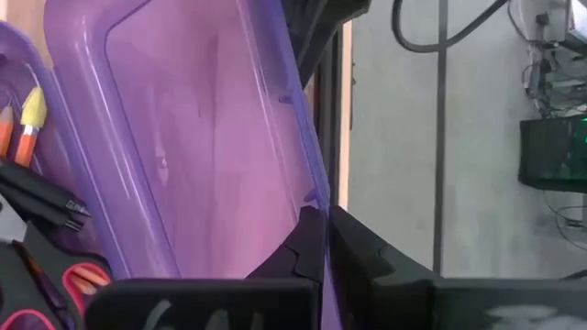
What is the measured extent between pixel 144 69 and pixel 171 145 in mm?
59

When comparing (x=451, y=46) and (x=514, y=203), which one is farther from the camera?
(x=514, y=203)

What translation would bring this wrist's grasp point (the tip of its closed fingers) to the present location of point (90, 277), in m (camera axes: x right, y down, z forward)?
(-0.132, 0.048, 0.067)

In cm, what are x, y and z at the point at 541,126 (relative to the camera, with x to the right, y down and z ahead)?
(175.0, -28.0, 207.9)

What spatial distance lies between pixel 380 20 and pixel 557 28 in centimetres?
187.5

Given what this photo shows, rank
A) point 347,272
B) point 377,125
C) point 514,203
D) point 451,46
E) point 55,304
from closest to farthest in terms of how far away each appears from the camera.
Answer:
point 347,272 → point 55,304 → point 377,125 → point 451,46 → point 514,203

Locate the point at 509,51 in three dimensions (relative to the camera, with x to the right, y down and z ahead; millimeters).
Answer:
(1498, -797, 2045)

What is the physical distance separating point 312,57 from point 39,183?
19.2 centimetres

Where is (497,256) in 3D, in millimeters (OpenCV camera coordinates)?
(1414, 623, 2045)

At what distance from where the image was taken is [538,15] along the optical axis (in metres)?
2.227

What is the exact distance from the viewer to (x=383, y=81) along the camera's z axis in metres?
1.488

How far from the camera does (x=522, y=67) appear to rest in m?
2.140

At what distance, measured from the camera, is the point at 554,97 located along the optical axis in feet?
7.532

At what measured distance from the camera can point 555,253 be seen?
8.156ft

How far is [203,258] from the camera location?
0.244 m

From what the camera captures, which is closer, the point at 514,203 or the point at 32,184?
the point at 32,184

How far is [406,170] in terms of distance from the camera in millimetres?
1584

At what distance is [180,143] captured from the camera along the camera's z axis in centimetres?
23.6

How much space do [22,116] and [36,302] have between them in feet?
0.358

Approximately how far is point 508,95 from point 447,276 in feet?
4.337

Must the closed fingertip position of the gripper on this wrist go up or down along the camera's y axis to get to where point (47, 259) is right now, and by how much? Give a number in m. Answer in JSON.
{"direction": "down", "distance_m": 0.035}

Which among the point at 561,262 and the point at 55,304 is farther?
the point at 561,262

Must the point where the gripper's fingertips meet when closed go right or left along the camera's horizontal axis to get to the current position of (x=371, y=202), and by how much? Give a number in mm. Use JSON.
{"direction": "right", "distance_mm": 370}

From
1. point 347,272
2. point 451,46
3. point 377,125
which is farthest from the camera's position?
point 451,46

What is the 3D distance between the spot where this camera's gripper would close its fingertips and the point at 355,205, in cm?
135.1

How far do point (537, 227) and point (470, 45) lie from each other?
1559 millimetres

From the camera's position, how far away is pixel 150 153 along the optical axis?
226 mm
